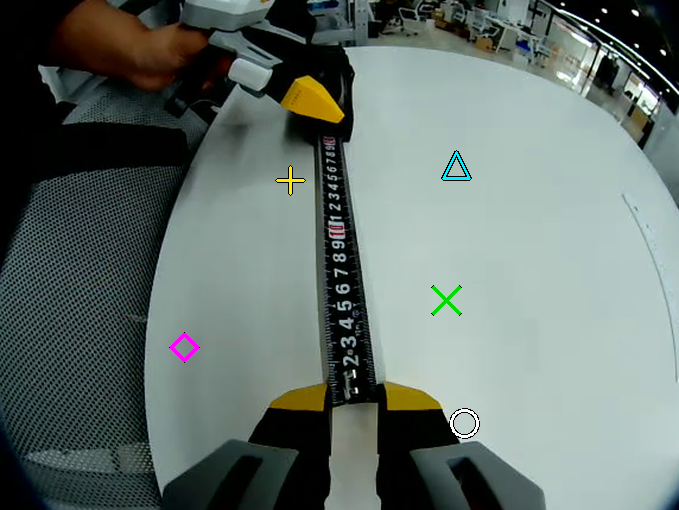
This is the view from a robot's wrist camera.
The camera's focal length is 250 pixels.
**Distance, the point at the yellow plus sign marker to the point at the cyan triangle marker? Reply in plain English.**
My estimate is 141 mm.

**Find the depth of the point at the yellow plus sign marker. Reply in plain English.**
Its depth is about 196 mm.

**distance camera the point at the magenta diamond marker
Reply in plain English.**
Depth: 140 mm.

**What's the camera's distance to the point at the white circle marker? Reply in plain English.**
It's about 106 mm away.

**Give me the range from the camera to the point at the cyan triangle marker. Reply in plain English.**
The point at the cyan triangle marker sits about 190 mm away.

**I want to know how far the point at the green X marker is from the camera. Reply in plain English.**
Around 141 mm.

